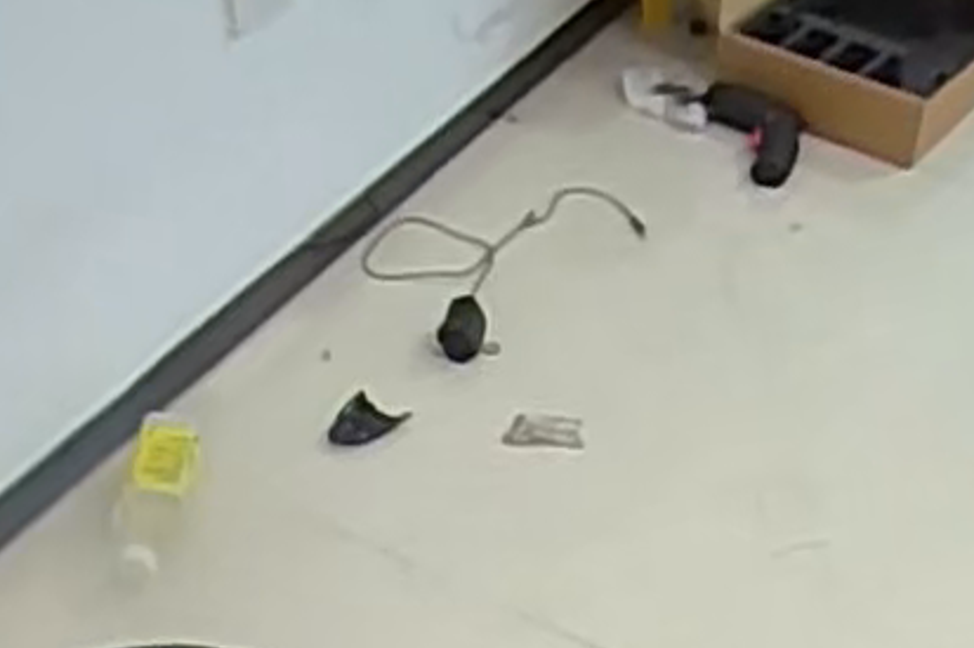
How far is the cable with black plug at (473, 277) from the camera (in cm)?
171.7
